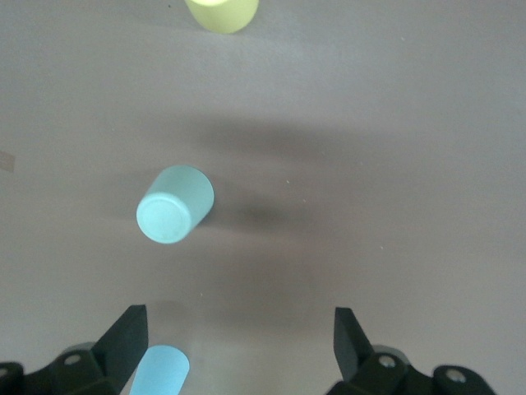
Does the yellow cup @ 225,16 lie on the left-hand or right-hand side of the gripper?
Left!
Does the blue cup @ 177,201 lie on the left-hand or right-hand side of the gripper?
Left!
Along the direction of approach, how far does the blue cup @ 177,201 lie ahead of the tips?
Estimated 15.7 cm.
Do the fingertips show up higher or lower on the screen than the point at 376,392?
In the image, the fingertips appear higher than the point at 376,392.
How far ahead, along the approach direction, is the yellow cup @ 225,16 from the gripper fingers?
Around 15.3 cm to go.
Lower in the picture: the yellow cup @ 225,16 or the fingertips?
In the picture, the fingertips appear lower than the yellow cup @ 225,16.
